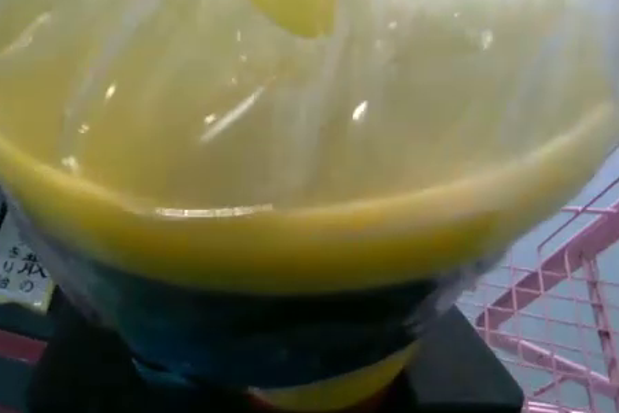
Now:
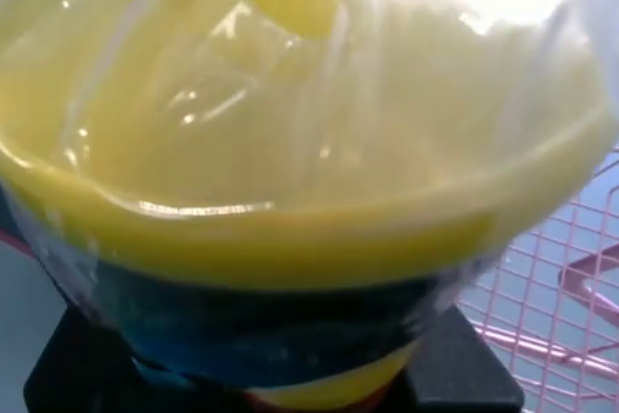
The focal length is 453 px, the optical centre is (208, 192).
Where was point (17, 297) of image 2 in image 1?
out of view
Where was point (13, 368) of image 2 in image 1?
out of view
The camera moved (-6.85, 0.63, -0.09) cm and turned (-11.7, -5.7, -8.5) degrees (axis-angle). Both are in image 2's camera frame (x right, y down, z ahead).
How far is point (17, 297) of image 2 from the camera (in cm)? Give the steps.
Match in image 1: out of view, so can't triangulate
Depth ~ 112.1 cm
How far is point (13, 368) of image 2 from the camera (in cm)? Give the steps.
Match in image 1: out of view, so can't triangulate
Depth ~ 104.5 cm
